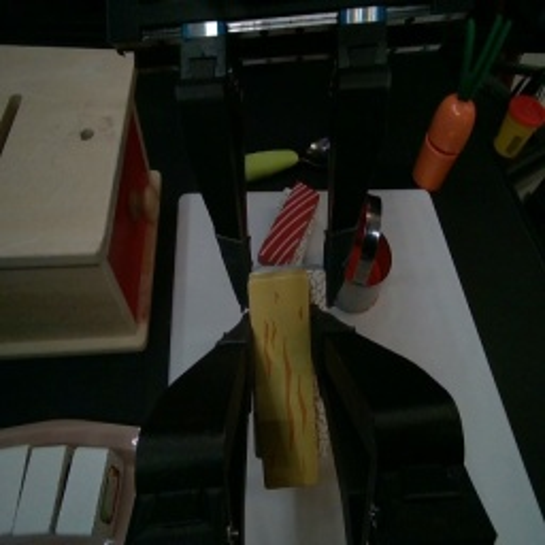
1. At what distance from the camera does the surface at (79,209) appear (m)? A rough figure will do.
About 0.21 m.
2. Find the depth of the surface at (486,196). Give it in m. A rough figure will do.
The surface at (486,196) sits about 0.39 m away.
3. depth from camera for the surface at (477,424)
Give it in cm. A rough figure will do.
It's roughly 28 cm from the lens.
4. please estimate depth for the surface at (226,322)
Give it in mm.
I'd say 300 mm.
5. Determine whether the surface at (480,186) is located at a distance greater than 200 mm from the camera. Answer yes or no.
yes
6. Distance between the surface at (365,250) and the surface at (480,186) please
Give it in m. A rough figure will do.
About 0.23 m apart.
